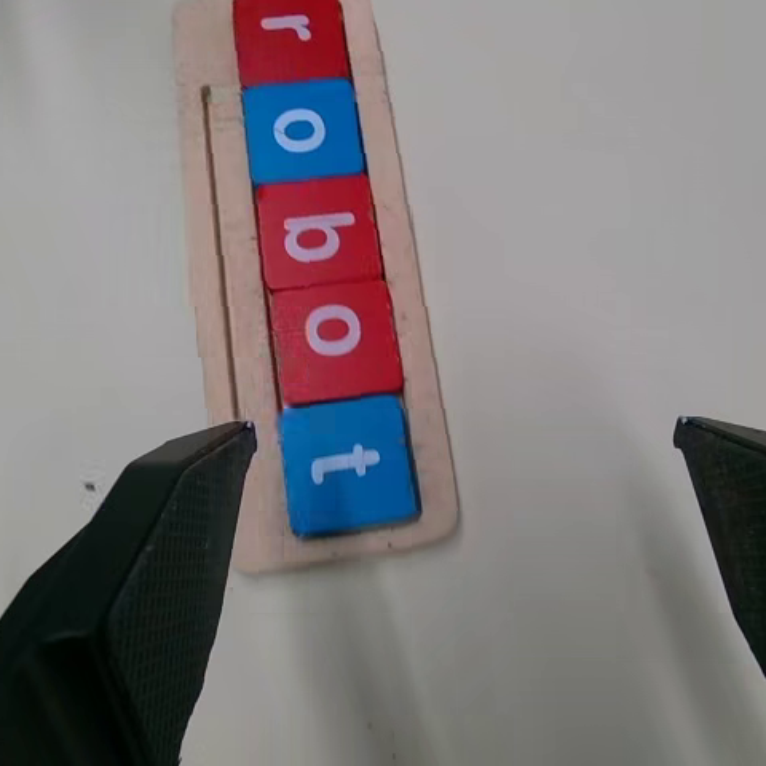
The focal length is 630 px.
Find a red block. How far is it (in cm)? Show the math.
Position in the image: (335, 342)
Edge pixels: (275, 350), (394, 334)
Size in pixels = √((394 - 275)² + (350 - 334)²) = 120 px
True size ≈ 2.8 cm
Distance from the camera = focal length × true size / size in pixels = 630 × 2.8 / 120 = 14.7 cm
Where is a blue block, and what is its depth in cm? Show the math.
Position in the image: (350, 482)
Edge pixels: (338, 403), (356, 528)
Size in pixels = √((356 - 338)² + (528 - 403)²) = 126 px
True size ≈ 2.8 cm
Distance from the camera = focal length × true size / size in pixels = 630 × 2.8 / 126 = 14.0 cm
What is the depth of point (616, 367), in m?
0.157
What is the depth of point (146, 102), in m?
0.170
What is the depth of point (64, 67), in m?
0.171
